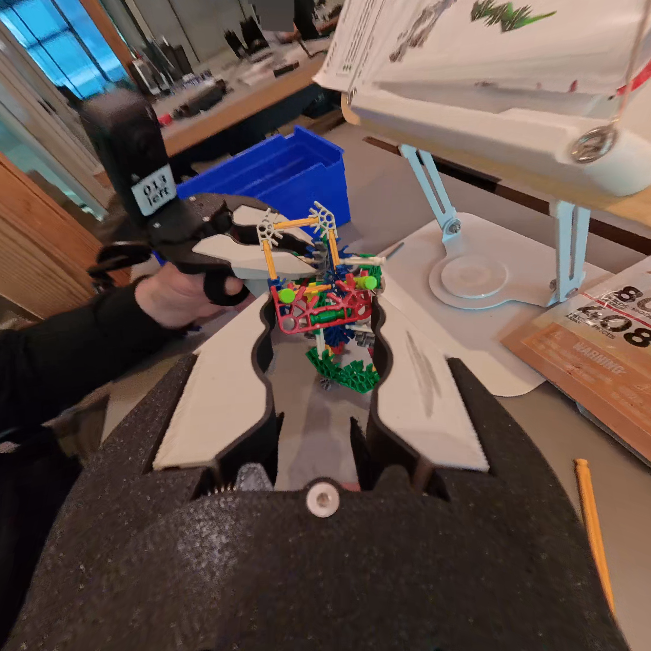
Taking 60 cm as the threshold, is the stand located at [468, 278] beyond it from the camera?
No

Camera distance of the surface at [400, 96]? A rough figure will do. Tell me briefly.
Estimated at 18 cm.

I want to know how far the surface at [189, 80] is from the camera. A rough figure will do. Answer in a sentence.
It's roughly 145 cm from the lens.

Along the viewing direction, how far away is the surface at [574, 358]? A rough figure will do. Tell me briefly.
21 cm.

